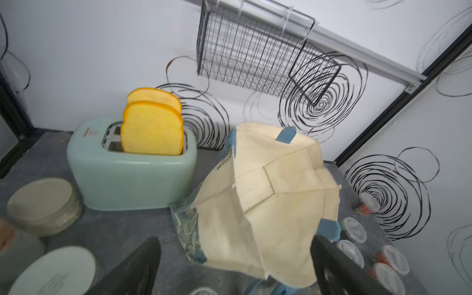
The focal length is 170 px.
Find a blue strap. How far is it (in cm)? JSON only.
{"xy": [287, 133], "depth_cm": 36.6}
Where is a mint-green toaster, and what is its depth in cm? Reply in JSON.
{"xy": [122, 180], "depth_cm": 31.1}
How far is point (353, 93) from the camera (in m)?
0.595
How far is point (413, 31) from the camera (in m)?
0.476
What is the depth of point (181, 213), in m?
0.376
